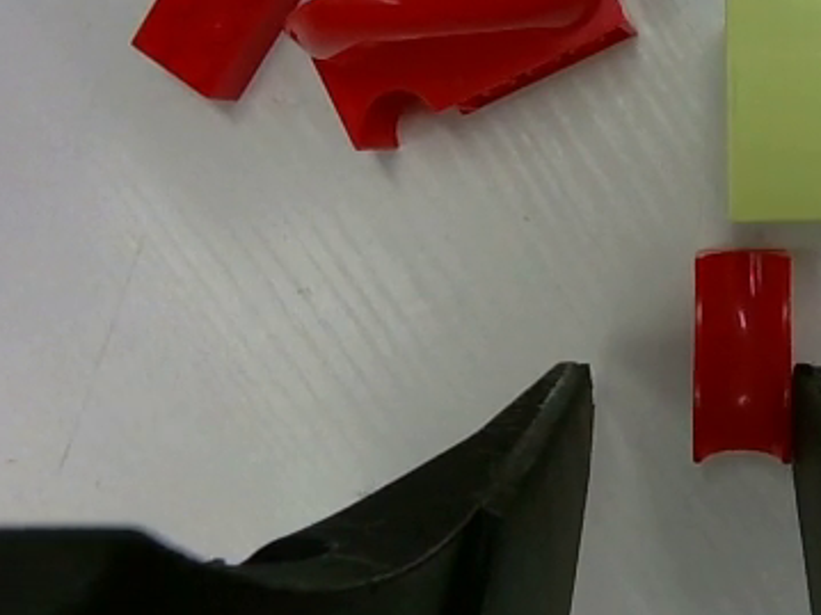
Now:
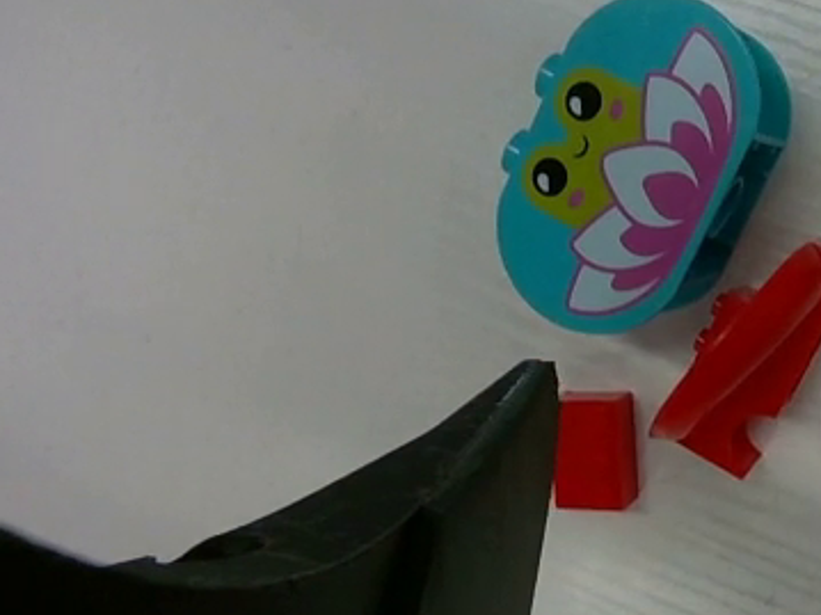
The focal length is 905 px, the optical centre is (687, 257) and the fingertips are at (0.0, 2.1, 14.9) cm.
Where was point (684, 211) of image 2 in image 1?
out of view
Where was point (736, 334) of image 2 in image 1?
out of view
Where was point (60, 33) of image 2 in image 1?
out of view
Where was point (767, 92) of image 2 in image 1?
out of view
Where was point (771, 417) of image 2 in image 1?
[431, 113]
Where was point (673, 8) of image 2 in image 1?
out of view
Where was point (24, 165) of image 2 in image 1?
out of view
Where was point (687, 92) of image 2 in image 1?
out of view
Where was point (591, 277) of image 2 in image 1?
out of view
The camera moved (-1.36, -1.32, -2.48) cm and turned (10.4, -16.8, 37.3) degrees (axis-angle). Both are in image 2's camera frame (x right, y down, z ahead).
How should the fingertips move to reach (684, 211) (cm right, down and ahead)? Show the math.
Match in image 1: out of view, so can't triangulate
Depth by eye ≈ 15.6 cm
Right of the camera = (x − centre x) × depth / focal length = (684 − 687) × 15.6 / 905 = -0.1 cm
Down from the camera = (y − centre y) × depth / focal length = (211 − 257) × 15.6 / 905 = -0.8 cm
From the fingertips = (right, down, depth) − fingertips = (-0.1, -0.8, 15.6) − (0.0, 2.1, 14.9) = (-0.1, -2.9, 0.7) cm
Between the fingers? no
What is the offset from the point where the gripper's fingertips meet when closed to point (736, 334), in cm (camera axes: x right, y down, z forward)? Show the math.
Match in image 1: out of view, so can't triangulate
Depth by eye ≈ 15.1 cm
Right of the camera = (x − centre x) × depth / focal length = (736 − 687) × 15.1 / 905 = 0.8 cm
Down from the camera = (y − centre y) × depth / focal length = (334 − 257) × 15.1 / 905 = 1.3 cm
From the fingertips = (right, down, depth) − fingertips = (0.8, 1.3, 15.1) − (0.0, 2.1, 14.9) = (0.8, -0.8, 0.2) cm
Between the fingers? maybe
